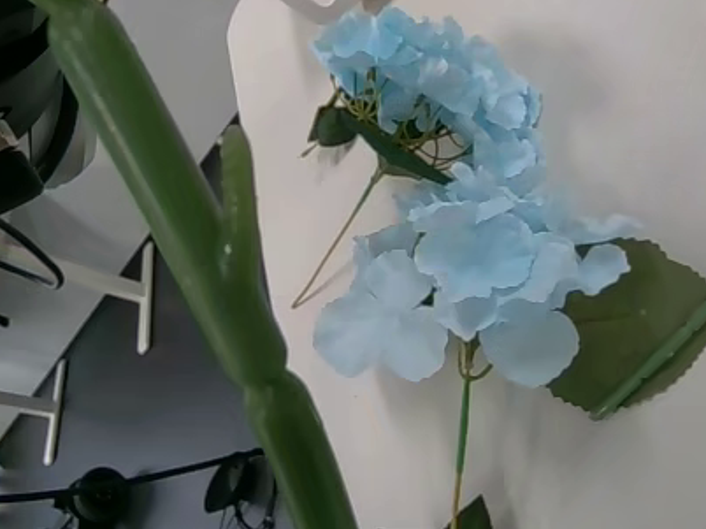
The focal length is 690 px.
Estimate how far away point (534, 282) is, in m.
0.279
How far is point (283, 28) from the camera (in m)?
0.833
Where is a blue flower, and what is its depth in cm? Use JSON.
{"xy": [385, 311], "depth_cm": 31.5}
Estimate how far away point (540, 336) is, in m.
0.292
